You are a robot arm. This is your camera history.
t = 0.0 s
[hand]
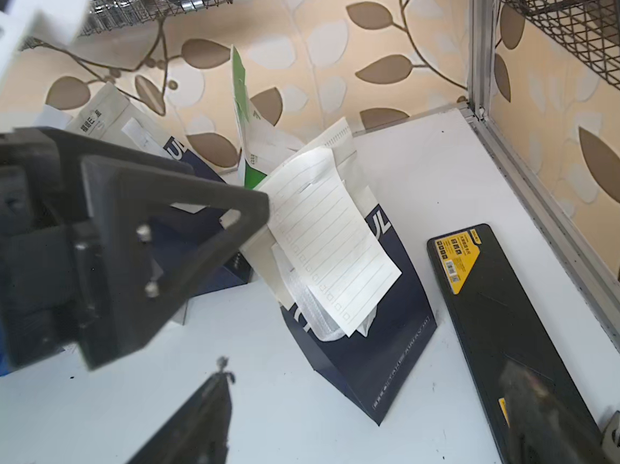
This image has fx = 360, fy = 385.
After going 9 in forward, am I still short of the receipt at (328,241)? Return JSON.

{"result": false}

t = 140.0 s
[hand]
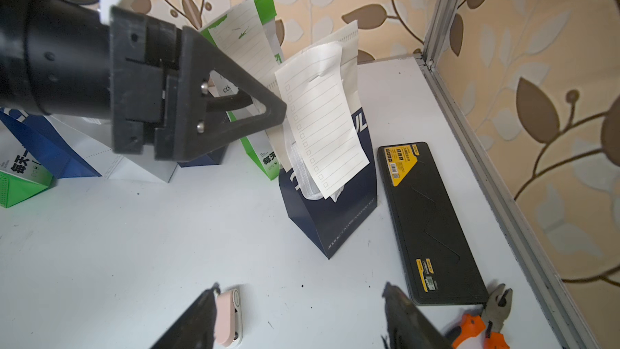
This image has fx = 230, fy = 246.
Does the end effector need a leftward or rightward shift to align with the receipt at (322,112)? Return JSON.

{"result": "right"}

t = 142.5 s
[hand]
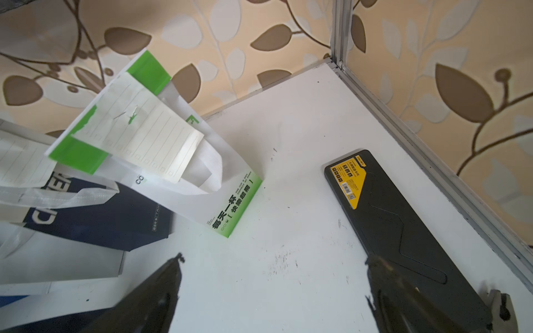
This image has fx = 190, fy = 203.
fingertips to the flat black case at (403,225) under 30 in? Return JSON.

{"result": true}

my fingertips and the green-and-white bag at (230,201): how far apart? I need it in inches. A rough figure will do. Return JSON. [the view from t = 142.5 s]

{"result_in": 10}

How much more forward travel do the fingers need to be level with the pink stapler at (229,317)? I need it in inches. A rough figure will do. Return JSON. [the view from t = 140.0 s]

{"result_in": 5}

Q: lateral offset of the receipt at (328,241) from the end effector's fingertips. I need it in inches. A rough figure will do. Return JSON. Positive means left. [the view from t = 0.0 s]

{"left_in": 1}

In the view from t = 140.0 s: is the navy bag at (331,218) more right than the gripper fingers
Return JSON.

{"result": true}

